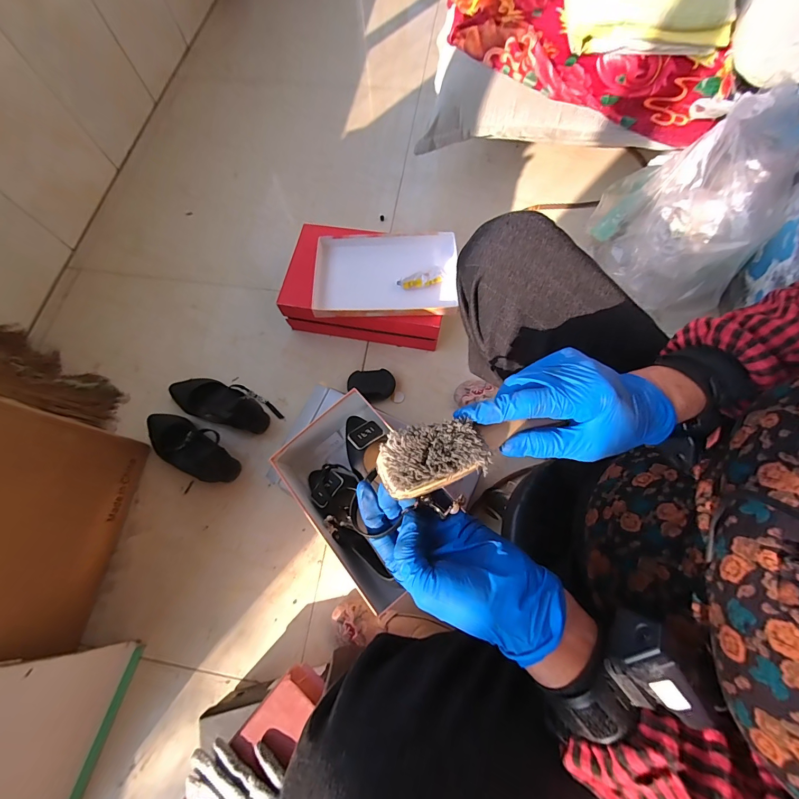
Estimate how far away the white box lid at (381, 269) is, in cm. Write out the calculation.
Opposite edges: (313, 275), (455, 273)
Real size across the line of sight ≈ 29.3 cm
Size in the image = √((455 − 313)² + (275 − 273)²) = 142 px
Focal length ≈ 360 px
Distance from the camera = focal length × real size ÷ size in the image = 360 × 29.3 ÷ 142 = 74.3 cm
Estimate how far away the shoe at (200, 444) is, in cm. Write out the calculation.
Opposite edges: (146, 424), (240, 473)
Real size across the line of sight ≈ 21.7 cm
Size in the image = √((240 − 146)² + (473 − 424)²) = 106 px
Distance from the camera = focal length × real size ÷ size in the image = 360 × 21.7 ÷ 106 = 73.7 cm
